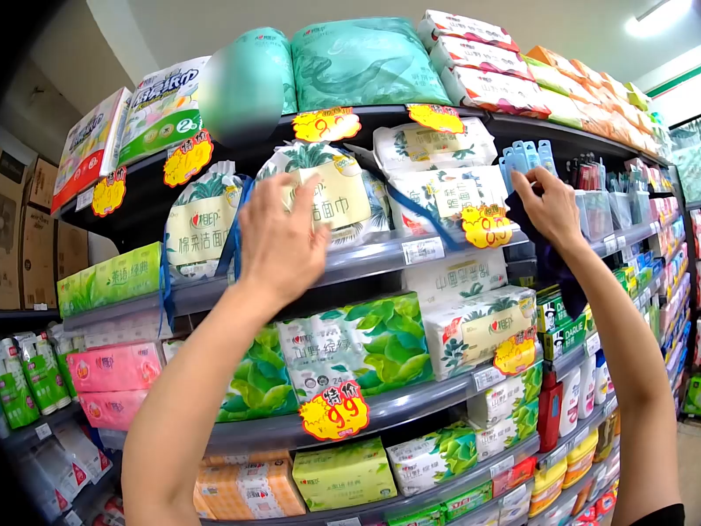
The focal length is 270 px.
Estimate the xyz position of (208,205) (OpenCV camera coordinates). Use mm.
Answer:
(-201, -82, 338)

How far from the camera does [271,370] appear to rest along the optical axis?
0.36 meters

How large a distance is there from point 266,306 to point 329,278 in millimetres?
133

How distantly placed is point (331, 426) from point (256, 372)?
0.440ft

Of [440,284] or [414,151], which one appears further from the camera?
[440,284]

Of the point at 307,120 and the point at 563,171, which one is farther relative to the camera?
the point at 563,171

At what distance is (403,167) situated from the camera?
0.40 meters

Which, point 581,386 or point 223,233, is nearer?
point 223,233

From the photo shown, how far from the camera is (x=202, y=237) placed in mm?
334

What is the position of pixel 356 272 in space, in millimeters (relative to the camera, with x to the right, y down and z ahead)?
(7, 12, 349)

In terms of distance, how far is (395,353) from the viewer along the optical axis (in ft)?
1.23

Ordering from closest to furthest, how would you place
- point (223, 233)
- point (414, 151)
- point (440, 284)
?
1. point (223, 233)
2. point (414, 151)
3. point (440, 284)

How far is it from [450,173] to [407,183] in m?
0.07

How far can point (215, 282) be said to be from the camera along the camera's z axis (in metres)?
0.33

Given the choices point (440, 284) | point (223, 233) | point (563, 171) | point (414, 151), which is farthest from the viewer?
point (563, 171)

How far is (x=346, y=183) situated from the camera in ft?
1.11

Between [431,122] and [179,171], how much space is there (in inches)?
15.23

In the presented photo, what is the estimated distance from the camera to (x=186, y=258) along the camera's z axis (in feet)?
1.09

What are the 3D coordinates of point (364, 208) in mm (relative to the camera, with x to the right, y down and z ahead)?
(17, -70, 343)

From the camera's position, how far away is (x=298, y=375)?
37.2 centimetres

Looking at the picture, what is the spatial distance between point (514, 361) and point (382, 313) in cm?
23.9

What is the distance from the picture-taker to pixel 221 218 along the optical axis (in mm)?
338

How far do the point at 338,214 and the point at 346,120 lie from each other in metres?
0.14
